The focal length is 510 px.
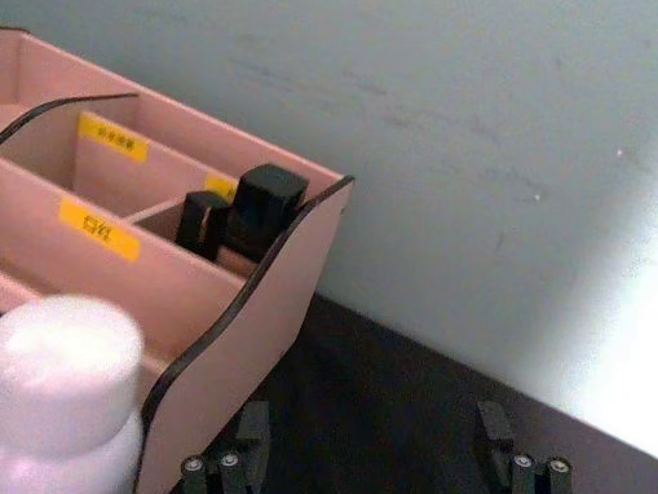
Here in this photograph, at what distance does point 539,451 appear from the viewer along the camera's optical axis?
1.199 feet

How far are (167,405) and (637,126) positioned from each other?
348 mm

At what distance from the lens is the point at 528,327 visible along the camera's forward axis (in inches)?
16.52

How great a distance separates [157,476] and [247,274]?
103 mm

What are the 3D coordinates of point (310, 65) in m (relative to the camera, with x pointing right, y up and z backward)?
(-0.014, 0.145, -0.410)

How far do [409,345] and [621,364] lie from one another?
0.569 feet

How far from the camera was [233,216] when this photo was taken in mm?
259

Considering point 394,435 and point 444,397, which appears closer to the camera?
point 394,435

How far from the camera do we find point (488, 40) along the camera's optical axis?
0.361 m

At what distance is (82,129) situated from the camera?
1.060 feet

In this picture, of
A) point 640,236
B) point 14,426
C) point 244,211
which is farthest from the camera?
point 640,236

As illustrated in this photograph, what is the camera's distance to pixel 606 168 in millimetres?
362

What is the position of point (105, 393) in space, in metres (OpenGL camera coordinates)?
(-0.054, -0.035, -0.123)

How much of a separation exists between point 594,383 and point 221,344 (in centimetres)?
33.9

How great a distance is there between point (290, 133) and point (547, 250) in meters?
0.231

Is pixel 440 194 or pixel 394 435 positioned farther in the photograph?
pixel 440 194

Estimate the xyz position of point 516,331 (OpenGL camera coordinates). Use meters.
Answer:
(0.160, -0.072, -0.424)

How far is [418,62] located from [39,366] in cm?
33.9

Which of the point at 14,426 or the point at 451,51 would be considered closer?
the point at 14,426

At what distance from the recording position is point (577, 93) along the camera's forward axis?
35.3 cm

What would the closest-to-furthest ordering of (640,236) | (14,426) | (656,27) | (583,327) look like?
(14,426)
(656,27)
(640,236)
(583,327)

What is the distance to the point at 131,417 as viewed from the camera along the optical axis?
0.474 ft

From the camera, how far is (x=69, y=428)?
122 millimetres
